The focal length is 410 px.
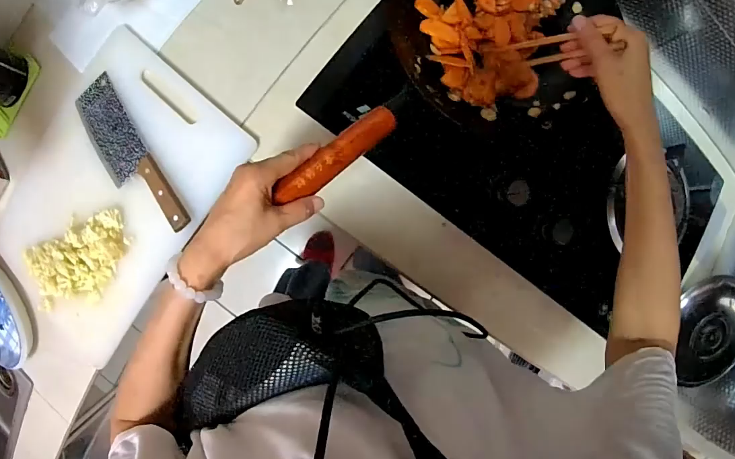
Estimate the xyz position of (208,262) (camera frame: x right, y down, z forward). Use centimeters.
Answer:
(-13.6, 3.1, 33.6)

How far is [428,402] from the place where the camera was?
0.294 metres

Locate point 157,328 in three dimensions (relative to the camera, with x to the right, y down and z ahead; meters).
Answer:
(-0.182, 0.091, 0.322)

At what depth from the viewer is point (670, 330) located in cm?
30.5

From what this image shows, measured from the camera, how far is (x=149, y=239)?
0.541 metres

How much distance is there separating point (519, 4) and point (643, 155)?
0.312m

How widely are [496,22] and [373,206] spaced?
12.14 inches

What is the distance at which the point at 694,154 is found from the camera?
0.599 m

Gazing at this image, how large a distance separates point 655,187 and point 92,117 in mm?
736

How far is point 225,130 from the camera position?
54.8 centimetres

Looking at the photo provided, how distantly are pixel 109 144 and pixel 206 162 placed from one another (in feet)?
0.563

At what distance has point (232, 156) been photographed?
552mm

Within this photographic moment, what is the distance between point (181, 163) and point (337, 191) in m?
0.227

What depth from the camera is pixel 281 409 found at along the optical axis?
11.51 inches

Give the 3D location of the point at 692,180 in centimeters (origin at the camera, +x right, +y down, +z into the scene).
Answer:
(61.7, -7.2, 60.1)

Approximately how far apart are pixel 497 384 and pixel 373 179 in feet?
1.058

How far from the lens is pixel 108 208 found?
1.784ft

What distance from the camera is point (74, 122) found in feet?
1.739
